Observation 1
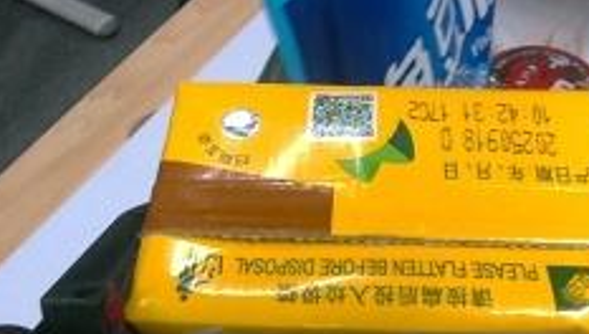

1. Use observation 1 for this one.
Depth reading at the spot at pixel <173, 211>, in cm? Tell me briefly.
Looks like 7.4cm.
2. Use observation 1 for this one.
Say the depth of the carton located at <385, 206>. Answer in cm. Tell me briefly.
7.2cm.
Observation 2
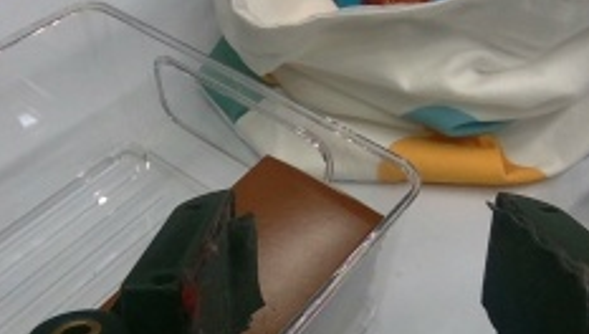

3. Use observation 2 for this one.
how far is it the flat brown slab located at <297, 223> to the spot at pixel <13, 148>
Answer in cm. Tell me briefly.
I'd say 18.0cm.
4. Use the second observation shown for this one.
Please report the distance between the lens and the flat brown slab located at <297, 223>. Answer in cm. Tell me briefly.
Roughly 17.2cm from the viewpoint.
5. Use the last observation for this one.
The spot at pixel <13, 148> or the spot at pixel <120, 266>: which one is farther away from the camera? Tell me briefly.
The spot at pixel <13, 148>, I'd say.
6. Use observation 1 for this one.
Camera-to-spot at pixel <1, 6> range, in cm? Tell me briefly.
167.2cm, roughly.
